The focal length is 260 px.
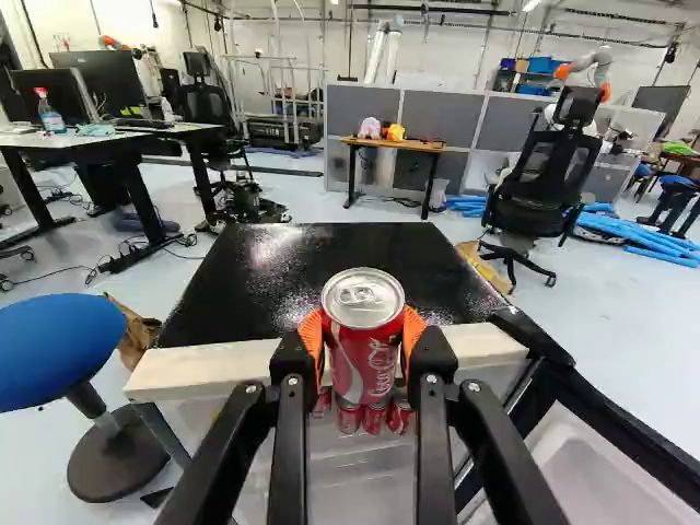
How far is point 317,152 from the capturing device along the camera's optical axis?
214.42 inches

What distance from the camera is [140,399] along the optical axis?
242mm

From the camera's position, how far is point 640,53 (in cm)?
512.1

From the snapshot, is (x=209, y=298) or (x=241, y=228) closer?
(x=209, y=298)

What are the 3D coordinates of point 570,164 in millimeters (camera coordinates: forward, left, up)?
(1448, -1169, 613)

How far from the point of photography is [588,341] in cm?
146.9

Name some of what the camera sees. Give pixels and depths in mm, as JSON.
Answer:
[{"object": "red drink can", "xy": [362, 362], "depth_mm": 177}]

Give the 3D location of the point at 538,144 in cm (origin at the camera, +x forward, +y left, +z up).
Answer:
(152.4, -104.2, 75.9)

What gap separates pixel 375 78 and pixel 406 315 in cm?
375.4

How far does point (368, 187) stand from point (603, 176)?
256.7 centimetres

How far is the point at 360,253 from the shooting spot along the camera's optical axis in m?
0.48

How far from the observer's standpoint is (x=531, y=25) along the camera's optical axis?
17.599 feet

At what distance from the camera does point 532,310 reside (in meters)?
1.67

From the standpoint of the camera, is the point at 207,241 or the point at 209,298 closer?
the point at 209,298

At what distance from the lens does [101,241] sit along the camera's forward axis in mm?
2027

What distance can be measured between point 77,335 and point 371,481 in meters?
0.75

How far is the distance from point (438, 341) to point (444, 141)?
3.15m

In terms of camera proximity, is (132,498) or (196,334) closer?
(196,334)
